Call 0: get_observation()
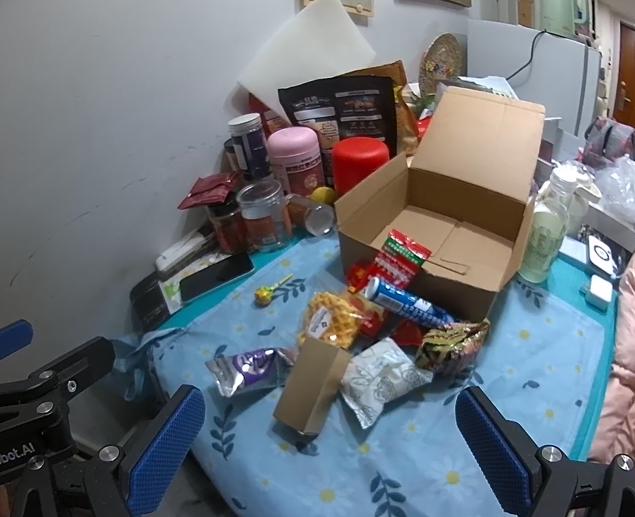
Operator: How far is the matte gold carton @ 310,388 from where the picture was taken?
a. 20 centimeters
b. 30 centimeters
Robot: b. 30 centimeters
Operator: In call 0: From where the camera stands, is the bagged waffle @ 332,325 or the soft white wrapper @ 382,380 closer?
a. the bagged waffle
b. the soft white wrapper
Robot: b. the soft white wrapper
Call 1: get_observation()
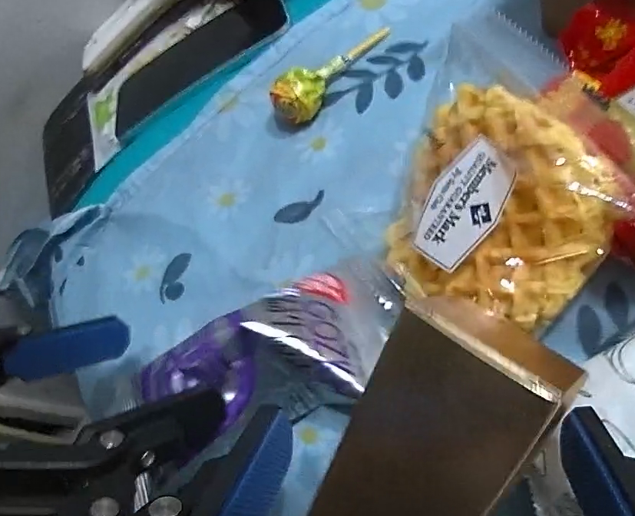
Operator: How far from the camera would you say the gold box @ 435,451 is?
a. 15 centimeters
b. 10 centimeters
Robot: b. 10 centimeters
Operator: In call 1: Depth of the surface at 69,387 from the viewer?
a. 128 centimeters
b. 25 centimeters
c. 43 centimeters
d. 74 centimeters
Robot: d. 74 centimeters
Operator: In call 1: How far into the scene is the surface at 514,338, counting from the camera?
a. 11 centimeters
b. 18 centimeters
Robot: a. 11 centimeters
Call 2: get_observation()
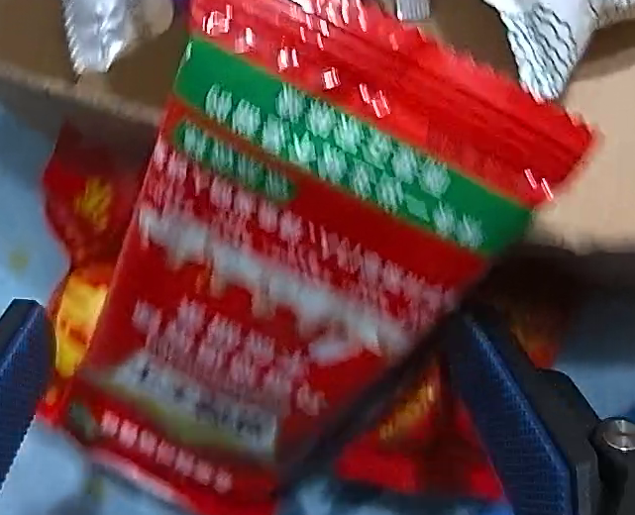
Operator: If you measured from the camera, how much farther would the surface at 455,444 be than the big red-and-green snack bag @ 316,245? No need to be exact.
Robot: 5 centimeters
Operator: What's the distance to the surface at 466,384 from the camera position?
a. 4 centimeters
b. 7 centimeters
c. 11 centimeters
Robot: c. 11 centimeters
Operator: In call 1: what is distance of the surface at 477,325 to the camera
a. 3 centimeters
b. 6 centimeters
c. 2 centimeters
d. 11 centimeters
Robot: d. 11 centimeters
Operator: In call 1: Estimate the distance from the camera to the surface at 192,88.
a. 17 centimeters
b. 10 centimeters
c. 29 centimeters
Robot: c. 29 centimeters
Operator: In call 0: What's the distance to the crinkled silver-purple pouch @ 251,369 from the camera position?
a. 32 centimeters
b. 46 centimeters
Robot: a. 32 centimeters
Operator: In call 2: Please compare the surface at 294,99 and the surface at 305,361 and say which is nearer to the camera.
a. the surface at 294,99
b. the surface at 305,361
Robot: a. the surface at 294,99
